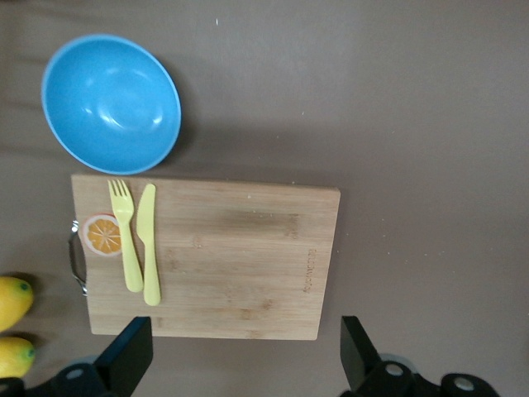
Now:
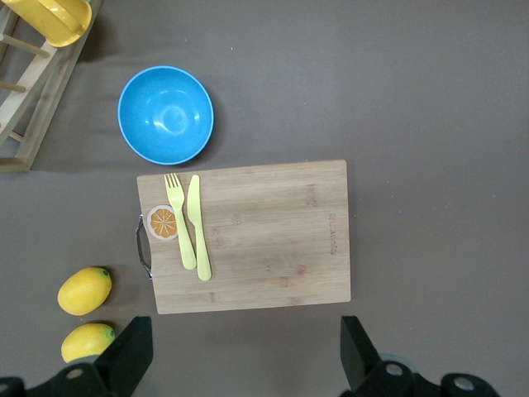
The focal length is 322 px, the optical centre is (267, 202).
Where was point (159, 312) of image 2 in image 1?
[93, 332]
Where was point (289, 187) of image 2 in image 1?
[267, 213]
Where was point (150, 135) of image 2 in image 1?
[91, 129]
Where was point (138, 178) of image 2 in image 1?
[73, 177]
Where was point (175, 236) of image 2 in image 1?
[119, 252]
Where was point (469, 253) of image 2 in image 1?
[451, 303]
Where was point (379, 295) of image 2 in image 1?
hidden
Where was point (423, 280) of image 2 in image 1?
[397, 325]
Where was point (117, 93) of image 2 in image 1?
[47, 56]
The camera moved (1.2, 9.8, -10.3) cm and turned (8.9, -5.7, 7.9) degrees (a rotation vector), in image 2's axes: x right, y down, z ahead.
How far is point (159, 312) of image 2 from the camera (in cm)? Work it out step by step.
In image 1: (93, 332)
Lens distortion: small
Corrected for the turn = (93, 332) rotated by (-8.9, 5.7, -7.9) degrees = (143, 409)
Disparity in y = 409 - 312 = 97 px
Pixels from centre = 409 - 202 = 207 px
Depth = (focal length * move down - pixels from centre * move ahead) / disparity = (322 * 9.8 - 207 * (-10.3)) / 97 = (3155.6 - (-2132.1)) / 97 = 5287.7 / 97 = 54.5 cm
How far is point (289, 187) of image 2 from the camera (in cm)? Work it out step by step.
In image 1: (267, 213)
Lens distortion: small
Corrected for the turn = (267, 213) rotated by (-8.9, 5.7, -7.9) degrees = (304, 261)
Disparity in y = 261 - 187 = 74 px
Pixels from centre = 261 - 202 = 59 px
Depth = (focal length * move down - pixels from centre * move ahead) / disparity = (322 * 9.8 - 59 * (-10.3)) / 74 = (3155.6 - (-607.7)) / 74 = 3763.3 / 74 = 50.9 cm
